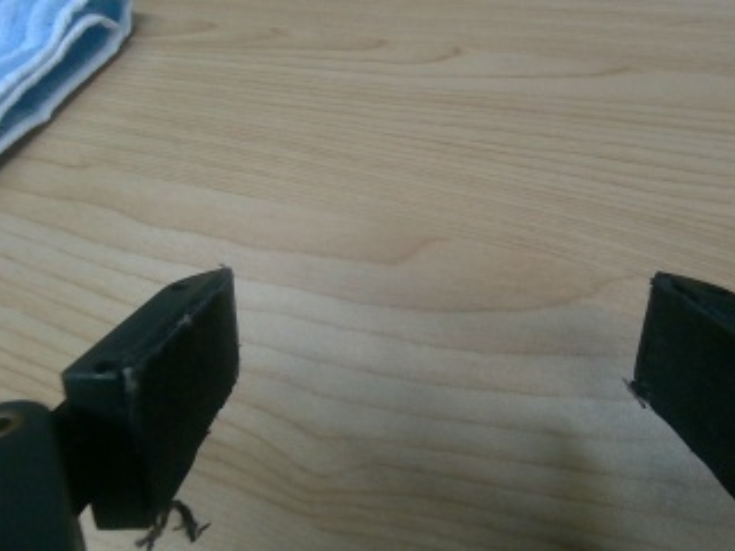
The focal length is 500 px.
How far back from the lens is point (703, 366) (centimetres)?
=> 7.5
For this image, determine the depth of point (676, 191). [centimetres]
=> 15.3
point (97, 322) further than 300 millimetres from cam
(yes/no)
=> no
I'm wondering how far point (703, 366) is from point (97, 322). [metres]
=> 0.153
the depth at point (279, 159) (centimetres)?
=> 18.1
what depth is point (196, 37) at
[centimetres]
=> 23.3
